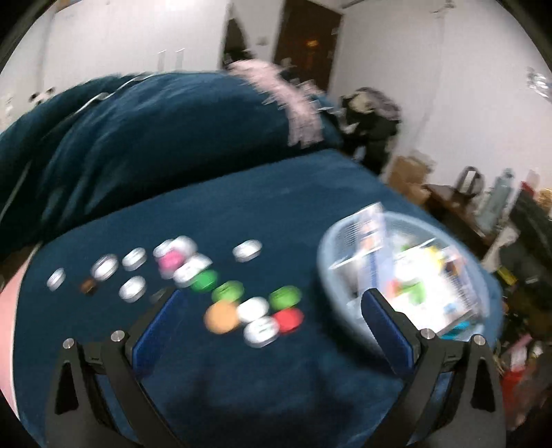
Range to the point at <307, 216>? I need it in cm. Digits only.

43.3

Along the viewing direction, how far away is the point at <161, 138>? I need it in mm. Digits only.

391

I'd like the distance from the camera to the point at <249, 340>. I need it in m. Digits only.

0.215

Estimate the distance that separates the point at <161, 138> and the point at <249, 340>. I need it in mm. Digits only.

435

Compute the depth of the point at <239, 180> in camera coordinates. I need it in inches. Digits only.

21.1

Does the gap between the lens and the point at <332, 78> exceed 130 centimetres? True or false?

True

